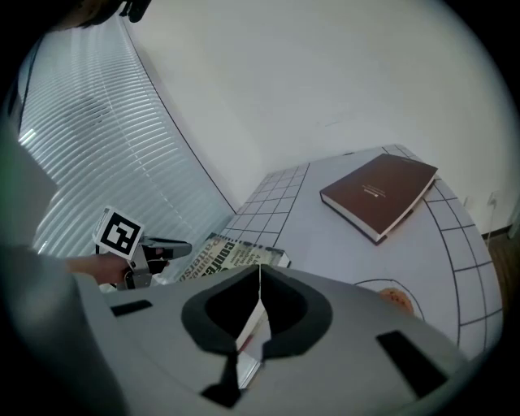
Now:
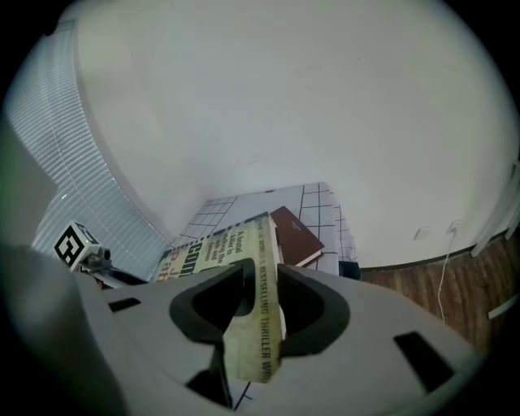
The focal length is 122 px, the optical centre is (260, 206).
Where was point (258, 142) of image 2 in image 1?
[342, 104]
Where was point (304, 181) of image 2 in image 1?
[383, 143]
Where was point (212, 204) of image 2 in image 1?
[278, 175]
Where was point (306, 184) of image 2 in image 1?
[385, 145]
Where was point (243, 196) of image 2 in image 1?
[318, 161]
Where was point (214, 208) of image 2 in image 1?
[284, 176]
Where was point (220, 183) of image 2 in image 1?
[291, 149]
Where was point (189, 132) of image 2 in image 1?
[263, 96]
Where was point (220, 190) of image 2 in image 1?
[289, 159]
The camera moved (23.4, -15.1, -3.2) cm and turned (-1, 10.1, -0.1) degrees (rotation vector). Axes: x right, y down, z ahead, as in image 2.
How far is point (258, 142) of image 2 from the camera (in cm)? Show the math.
In image 1: (342, 104)
Lens distortion: too large to triangulate
Depth ≈ 37.4 cm
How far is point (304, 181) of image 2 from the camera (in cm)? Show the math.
In image 1: (383, 143)
Lens distortion: too large to triangulate
Depth ≈ 40.6 cm
